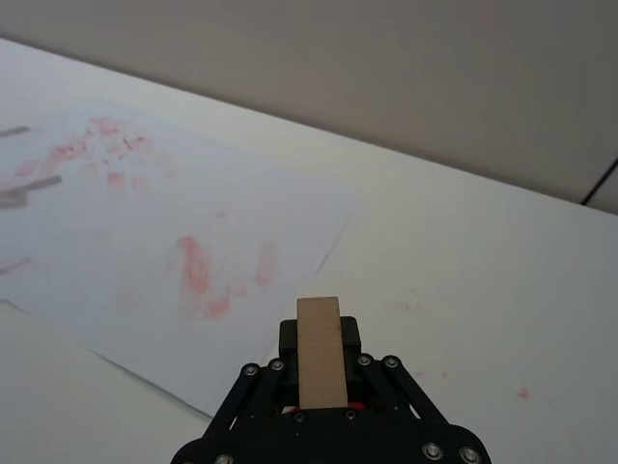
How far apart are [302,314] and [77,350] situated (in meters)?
0.15

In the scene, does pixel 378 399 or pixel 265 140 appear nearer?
pixel 378 399

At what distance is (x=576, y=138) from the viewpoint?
0.35 metres

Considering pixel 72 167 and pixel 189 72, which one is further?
pixel 189 72

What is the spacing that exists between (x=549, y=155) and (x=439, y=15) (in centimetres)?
17.1

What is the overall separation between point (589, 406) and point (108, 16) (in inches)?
21.24

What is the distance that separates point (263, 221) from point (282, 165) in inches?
2.80

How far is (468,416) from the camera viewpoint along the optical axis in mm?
216

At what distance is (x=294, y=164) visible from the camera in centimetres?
34.6

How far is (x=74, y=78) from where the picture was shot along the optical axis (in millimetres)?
395

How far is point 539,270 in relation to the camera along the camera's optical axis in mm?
296

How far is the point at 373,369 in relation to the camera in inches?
5.44

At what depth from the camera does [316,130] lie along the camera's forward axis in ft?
1.28

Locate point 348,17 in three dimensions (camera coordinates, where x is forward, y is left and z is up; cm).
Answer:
(33.2, -3.3, 18.9)

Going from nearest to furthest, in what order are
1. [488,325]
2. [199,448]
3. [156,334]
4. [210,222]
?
[199,448], [156,334], [488,325], [210,222]

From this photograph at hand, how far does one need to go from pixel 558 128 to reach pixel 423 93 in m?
0.13

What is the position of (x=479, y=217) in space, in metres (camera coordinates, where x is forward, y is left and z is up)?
(0.328, -0.146, 0.012)

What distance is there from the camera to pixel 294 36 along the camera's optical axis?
357mm

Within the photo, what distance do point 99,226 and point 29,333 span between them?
8.4 cm

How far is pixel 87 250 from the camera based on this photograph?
0.858ft

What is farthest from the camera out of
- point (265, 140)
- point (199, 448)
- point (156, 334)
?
point (265, 140)

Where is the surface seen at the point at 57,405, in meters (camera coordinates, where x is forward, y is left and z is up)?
(0.197, 0.133, -0.091)

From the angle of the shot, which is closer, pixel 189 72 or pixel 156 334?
pixel 156 334
